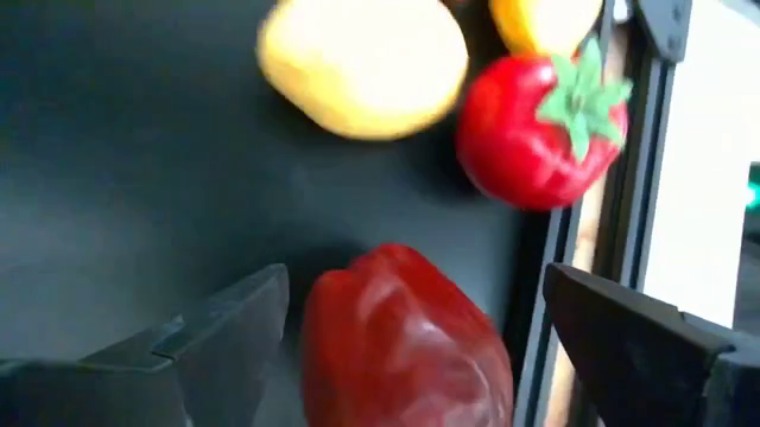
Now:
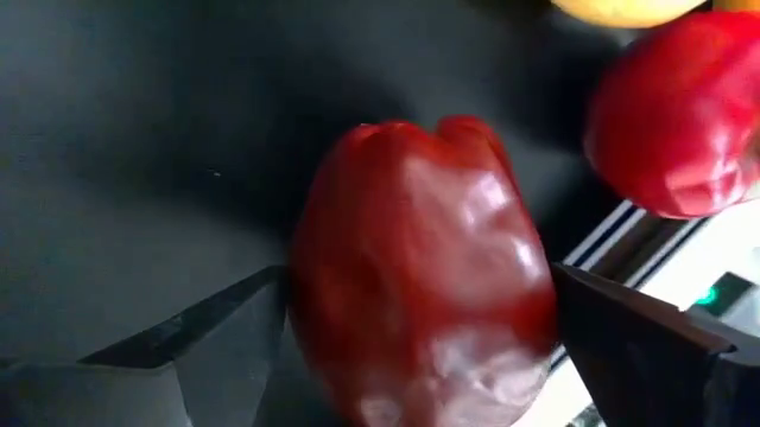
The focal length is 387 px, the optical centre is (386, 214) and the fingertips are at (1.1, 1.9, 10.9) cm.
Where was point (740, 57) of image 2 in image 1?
[514, 91]
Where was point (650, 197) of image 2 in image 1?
[536, 199]
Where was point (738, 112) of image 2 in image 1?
[534, 123]
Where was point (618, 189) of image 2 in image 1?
[518, 205]
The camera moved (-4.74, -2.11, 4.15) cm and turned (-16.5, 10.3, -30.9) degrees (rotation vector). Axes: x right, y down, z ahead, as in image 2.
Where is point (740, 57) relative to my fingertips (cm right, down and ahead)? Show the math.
In image 1: (514, 91)
Lens distortion: small
Corrected for the turn = (514, 91) rotated by (16.5, -10.3, 30.9) degrees = (530, 44)
Shift in x = 530 - 740 = -210 px
Pixels from centre = 530 - 386 = 144 px
Depth = (focal length × move right - pixels from centre × move ahead) / shift = (387 × (-4.74) - 144 × 4.15) / (-210) = (-1834.38 - 597.6) / (-210) = -2431.98 / (-210) = 11.6 cm
Right of the camera = (x - centre x) × depth / focal length = (740 - 386) × 11.6 / 387 = 10.6 cm
Down from the camera = (y - centre y) × depth / focal length = (57 - 214) × 11.6 / 387 = -4.7 cm
Offset = (right, down, depth) - fingertips = (10.6, -4.7, 11.6) - (1.1, 1.9, 10.9) = (9.5, -6.6, 0.7) cm
Would the fingertips close on that exact spot? no
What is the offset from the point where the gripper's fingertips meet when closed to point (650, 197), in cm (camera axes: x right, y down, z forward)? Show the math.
In image 1: (536, 199)
Lens distortion: small
Corrected for the turn = (536, 199) rotated by (16.5, -10.3, 30.9) degrees = (482, 153)
Shift in x = 482 - 650 = -168 px
Pixels from centre = 482 - 386 = 96 px
Depth = (focal length × move right - pixels from centre × move ahead) / shift = (387 × (-4.74) - 96 × 4.15) / (-168) = (-1834.38 - 398.4) / (-168) = -2232.78 / (-168) = 13.3 cm
Right of the camera = (x - centre x) × depth / focal length = (650 - 386) × 13.3 / 387 = 9.1 cm
Down from the camera = (y - centre y) × depth / focal length = (197 - 214) × 13.3 / 387 = -0.6 cm
Offset = (right, down, depth) - fingertips = (9.1, -0.6, 13.3) - (1.1, 1.9, 10.9) = (8.0, -2.5, 2.4) cm
Would the fingertips close on that exact spot? no
